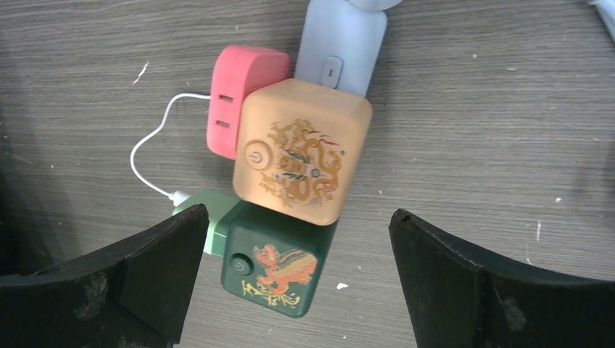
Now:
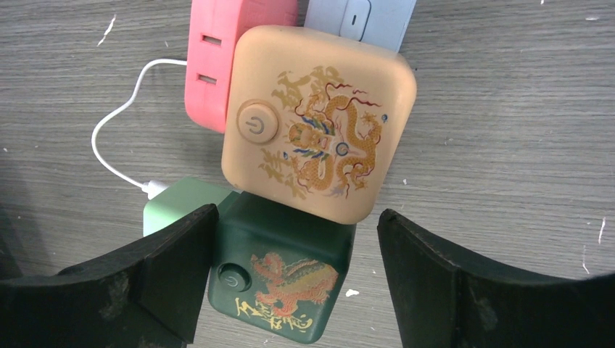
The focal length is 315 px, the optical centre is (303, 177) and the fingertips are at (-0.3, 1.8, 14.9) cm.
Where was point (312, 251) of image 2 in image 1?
[298, 244]
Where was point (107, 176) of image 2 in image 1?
[137, 188]
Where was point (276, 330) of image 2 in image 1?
[273, 306]
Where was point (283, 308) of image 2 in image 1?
[278, 288]
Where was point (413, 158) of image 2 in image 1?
[386, 173]
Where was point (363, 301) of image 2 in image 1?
[352, 293]
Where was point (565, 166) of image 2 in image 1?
[505, 179]
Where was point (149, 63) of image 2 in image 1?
[174, 97]
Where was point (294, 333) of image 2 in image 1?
[287, 308]
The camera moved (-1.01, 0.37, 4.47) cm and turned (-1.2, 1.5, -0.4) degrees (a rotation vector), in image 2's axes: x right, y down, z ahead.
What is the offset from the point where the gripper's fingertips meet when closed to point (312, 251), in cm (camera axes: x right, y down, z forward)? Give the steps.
Match in image 1: (298, 244)
Lens distortion: small
Corrected for the turn = (298, 244) rotated by (1.2, -1.5, 0.4) degrees = (289, 237)
Disparity in x = 289 - 312 = -23 px
Pixels from centre = 289 - 303 = -14 px
Depth = (focal length * move right - pixels from centre * move ahead) / disparity = (315 * (-1.01) - (-14) * 4.47) / (-23) = (-318.15 - (-62.58)) / (-23) = -255.57 / (-23) = 11.1 cm
Right of the camera = (x - centre x) * depth / focal length = (312 - 303) * 11.1 / 315 = 0.3 cm
Down from the camera = (y - centre y) * depth / focal length = (251 - 177) * 11.1 / 315 = 2.6 cm
Offset = (right, down, depth) - fingertips = (0.3, 2.6, 11.1) - (-0.3, 1.8, 14.9) = (0.6, 0.8, -3.8) cm
Is that point where the fingertips would close? no
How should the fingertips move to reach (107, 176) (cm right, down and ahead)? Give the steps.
Match in image 1: (137, 188)
Lens distortion: small, but the parallax is too slight for a reliable depth
Estimated depth ~ 24.5 cm
Right of the camera ~ -15.4 cm
Down from the camera ~ -0.1 cm
Offset = (right, down, depth) - fingertips = (-15.4, -0.1, 24.5) - (-0.3, 1.8, 14.9) = (-15.1, -1.9, 9.6) cm
Is that point where the fingertips would close? no
